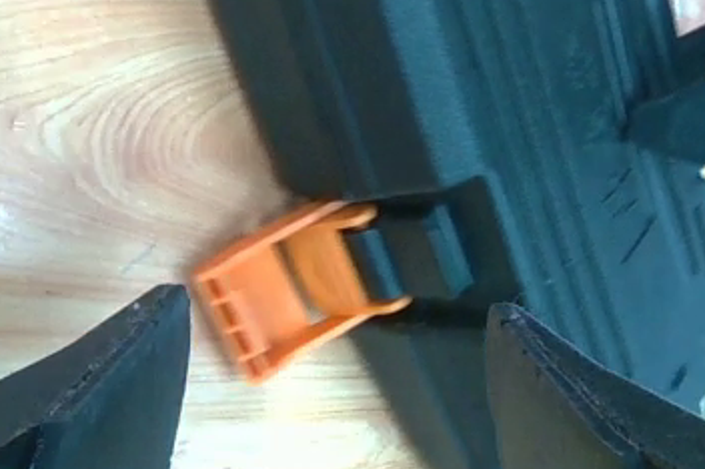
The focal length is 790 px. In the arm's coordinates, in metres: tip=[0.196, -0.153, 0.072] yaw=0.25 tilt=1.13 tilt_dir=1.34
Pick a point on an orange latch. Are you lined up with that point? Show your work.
Orange latch: pixel (249, 285)
Where the gripper would land if lowered vertically: (148, 298)
Error right in the image ≈ 0.029 m
Error up in the image ≈ 0.003 m
Image right, in the arm's axes = (cos(yaw), sin(yaw)) = (cos(0.25), sin(0.25)) = (0.969, 0.247)
Image up, in the arm's axes = (-sin(yaw), cos(yaw)) = (-0.247, 0.969)
Move = error right · image right + error up · image up = 0.029 · (0.969, 0.247) + 0.003 · (-0.247, 0.969) = (0.027, 0.010) m
New position = tip + move = (0.196, -0.153) + (0.027, 0.010) = (0.223, -0.143) m
Distance to move = √(0.027² + 0.010²) = 0.029 m
Lined up (within 0.02 m)? 0.029 ≥ 0.02, so no
